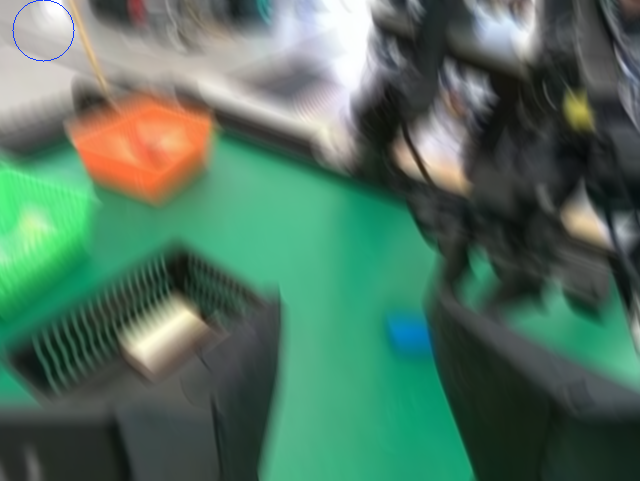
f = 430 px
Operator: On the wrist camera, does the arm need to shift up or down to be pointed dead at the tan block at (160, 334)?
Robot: I'd say down.
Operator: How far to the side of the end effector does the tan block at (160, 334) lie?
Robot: Best guess: 13.3 cm to the left.
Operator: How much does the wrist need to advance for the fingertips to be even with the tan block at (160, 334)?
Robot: The tan block at (160, 334) is 19.5 cm ahead.
